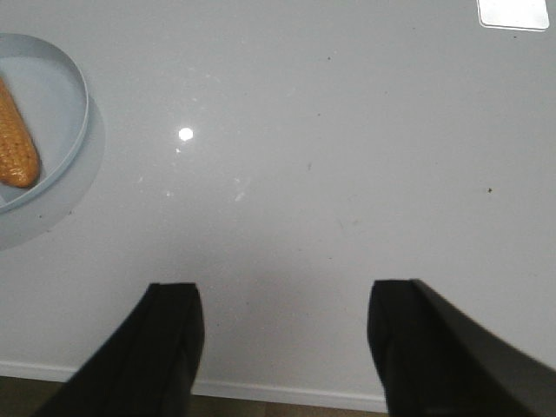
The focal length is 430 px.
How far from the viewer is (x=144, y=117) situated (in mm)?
388

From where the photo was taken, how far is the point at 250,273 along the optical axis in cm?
33.2

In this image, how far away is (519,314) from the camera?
0.32 m

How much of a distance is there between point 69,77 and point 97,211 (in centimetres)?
14.2

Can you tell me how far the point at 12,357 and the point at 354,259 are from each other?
26.0 cm

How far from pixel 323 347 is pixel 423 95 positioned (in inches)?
9.60

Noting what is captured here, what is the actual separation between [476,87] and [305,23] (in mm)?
176

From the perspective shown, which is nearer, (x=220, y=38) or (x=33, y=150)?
(x=33, y=150)

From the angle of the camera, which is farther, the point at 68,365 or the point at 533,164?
the point at 533,164

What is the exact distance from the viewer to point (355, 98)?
0.40 meters

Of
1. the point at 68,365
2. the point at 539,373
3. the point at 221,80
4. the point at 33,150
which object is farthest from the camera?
the point at 221,80

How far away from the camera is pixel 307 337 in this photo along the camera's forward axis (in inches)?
12.37

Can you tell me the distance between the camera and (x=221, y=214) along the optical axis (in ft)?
1.15

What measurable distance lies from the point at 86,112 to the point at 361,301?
0.912ft

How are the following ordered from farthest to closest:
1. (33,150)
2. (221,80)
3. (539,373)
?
(221,80), (33,150), (539,373)

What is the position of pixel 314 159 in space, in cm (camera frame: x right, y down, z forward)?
(3.5, -3.4, 37.2)

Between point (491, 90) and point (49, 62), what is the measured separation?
0.42m

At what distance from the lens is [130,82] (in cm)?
40.3

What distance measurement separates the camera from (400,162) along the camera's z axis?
371 mm

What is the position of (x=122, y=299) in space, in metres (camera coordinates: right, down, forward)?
(-0.115, 0.076, 0.324)

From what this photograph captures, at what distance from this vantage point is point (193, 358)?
99mm

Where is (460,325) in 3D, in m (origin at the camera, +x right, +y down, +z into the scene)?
(0.038, 0.026, 0.087)

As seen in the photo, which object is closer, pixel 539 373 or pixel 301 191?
pixel 539 373
